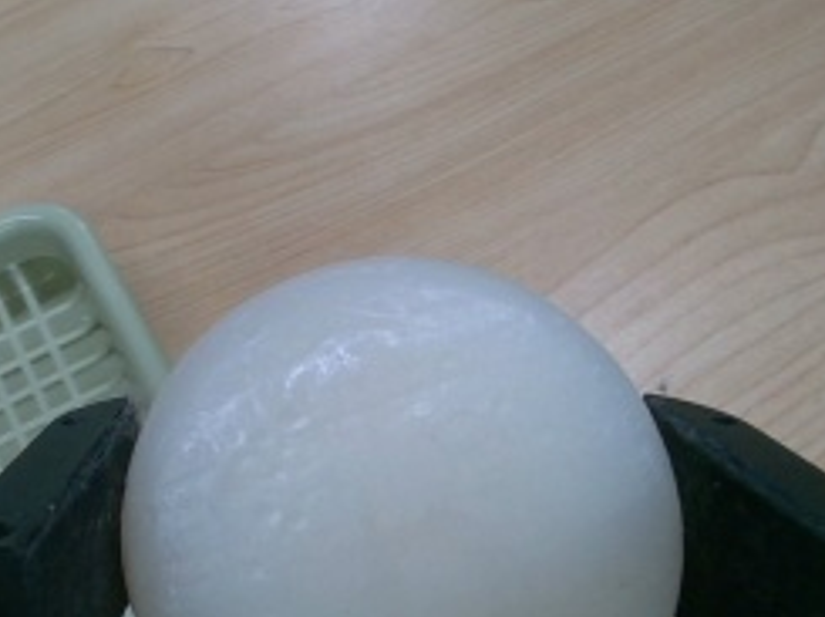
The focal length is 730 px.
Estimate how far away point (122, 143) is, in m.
0.25
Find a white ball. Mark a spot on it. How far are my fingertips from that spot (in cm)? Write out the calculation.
Where the fingertips would meet: pixel (372, 450), depth ≈ 11.4 cm
White ball: pixel (402, 531), depth ≈ 7.3 cm
Ahead = object depth - fingertip depth = 7.3 - 11.4 = -4.1 cm
Right of the fingertips ≈ 0.0 cm
Down from the fingertips ≈ 0.5 cm
Straight-line distance = √(ahead² + right² + down²) = √((-4.1)² + 0.0² + 0.5²) = 4.1 cm
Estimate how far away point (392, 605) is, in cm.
7.2
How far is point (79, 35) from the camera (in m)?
0.27
